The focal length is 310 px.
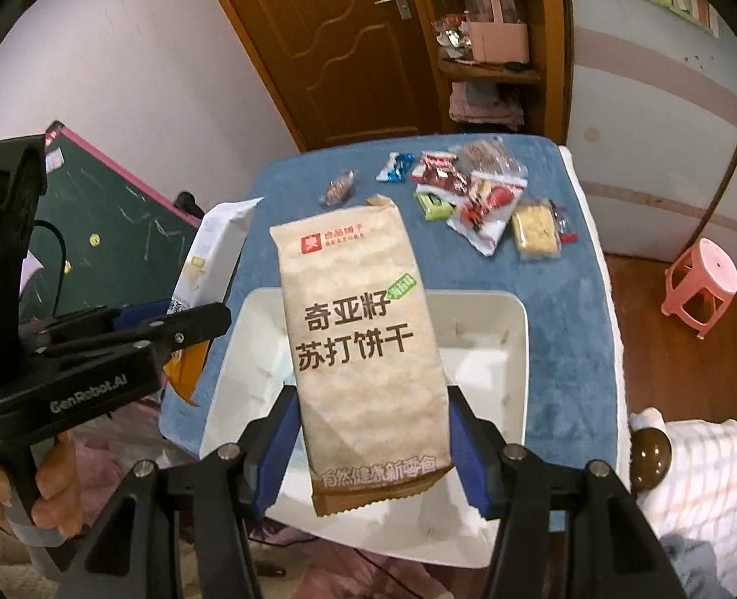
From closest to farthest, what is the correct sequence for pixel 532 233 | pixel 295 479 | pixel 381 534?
pixel 381 534 → pixel 295 479 → pixel 532 233

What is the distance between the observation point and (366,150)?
1.971 feet

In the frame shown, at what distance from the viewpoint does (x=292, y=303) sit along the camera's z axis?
12.2cm

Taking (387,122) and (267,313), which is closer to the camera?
(267,313)

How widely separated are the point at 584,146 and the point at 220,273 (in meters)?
1.009

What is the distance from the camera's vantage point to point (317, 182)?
58.8 cm

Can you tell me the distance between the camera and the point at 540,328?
1.065 feet

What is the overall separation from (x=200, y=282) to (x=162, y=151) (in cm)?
110.9

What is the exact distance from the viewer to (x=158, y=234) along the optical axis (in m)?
0.673

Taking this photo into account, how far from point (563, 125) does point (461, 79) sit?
1.064 ft

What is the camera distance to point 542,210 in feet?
1.194

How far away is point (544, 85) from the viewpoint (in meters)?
0.564

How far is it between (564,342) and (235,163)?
1433 mm

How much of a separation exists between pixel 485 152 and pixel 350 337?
473mm

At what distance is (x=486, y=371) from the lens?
31.9 centimetres

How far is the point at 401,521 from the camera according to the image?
261 mm

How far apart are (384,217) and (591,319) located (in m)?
0.330

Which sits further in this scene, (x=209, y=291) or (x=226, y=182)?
(x=226, y=182)

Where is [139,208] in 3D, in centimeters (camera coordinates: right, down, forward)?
(-61.5, -25.2, 62.6)

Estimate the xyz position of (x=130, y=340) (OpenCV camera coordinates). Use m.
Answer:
(-0.099, 0.016, 0.098)

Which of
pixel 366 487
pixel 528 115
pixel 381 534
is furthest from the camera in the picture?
pixel 528 115

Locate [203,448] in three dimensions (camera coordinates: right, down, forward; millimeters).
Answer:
(-186, 164, 275)

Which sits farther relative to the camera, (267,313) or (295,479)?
(267,313)
